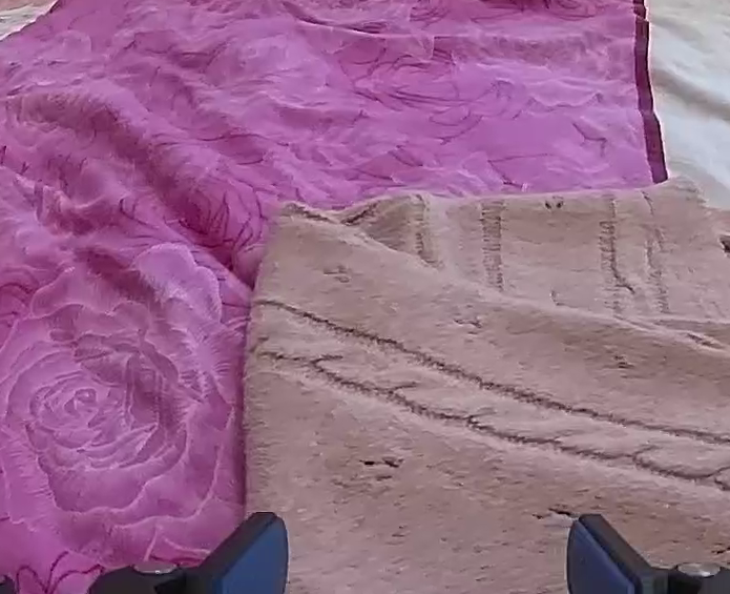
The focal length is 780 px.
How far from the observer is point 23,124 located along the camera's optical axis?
1.249 ft

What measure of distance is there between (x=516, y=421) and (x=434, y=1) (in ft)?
1.209

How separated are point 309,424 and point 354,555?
0.041 metres

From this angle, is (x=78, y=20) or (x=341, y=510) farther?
(x=78, y=20)

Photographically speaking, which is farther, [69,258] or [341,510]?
[69,258]

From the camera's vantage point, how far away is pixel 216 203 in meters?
0.312

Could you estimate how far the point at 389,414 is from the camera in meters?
0.215

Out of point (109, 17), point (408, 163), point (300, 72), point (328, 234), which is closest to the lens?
point (328, 234)

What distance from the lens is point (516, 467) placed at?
0.206 metres

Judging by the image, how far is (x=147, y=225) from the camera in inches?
11.77

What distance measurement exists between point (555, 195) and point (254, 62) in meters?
0.185

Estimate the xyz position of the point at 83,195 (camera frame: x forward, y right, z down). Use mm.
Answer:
(326, -123, -45)

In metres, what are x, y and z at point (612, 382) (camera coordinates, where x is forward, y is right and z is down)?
(0.234, 0.076, 0.026)

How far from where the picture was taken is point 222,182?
0.319 metres

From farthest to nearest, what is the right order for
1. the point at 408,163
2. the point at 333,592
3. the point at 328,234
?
the point at 408,163 → the point at 328,234 → the point at 333,592

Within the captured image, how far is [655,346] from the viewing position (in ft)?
0.793

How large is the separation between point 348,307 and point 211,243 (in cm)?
7.9

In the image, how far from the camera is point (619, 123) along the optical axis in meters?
0.392

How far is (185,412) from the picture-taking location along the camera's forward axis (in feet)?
0.769

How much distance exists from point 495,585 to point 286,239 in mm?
142

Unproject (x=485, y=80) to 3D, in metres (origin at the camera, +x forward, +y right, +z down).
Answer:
(0.420, 0.065, -0.120)

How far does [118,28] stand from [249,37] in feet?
0.383

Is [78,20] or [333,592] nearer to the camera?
[333,592]
